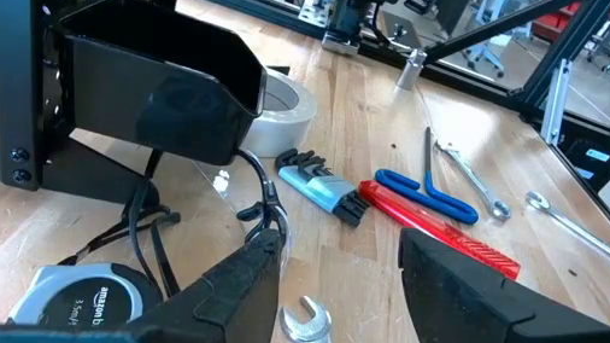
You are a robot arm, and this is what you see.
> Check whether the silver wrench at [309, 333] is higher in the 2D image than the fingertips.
No
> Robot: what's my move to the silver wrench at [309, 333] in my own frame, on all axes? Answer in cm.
left 1.1 / down 10.0 / forward 7.8
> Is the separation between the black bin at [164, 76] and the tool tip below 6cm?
No
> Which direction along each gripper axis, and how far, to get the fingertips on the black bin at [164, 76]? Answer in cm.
left 8.0 / up 3.8 / forward 9.3
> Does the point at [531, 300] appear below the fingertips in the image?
Yes
